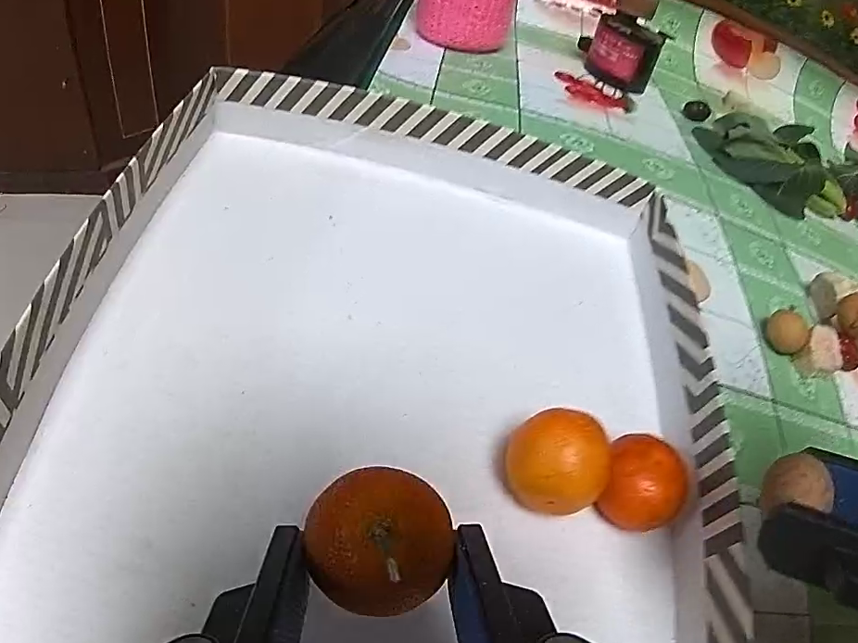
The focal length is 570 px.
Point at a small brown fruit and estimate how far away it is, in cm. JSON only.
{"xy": [796, 485], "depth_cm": 11.1}
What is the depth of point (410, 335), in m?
0.209
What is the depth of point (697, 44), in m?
0.449
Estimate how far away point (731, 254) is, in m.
0.286
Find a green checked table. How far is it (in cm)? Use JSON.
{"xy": [757, 251], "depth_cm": 29.4}
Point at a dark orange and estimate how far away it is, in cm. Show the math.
Location: (379, 552)
Edge pixels: (302, 542), (455, 542)
Span in pixels = 455 - 302 = 153 px
Actual span ≈ 3.1 cm
Distance from the camera = focal length · actual span / span in pixels = 570 · 3.1 / 153 = 11.5 cm
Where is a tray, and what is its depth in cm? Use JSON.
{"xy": [312, 270], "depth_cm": 21.8}
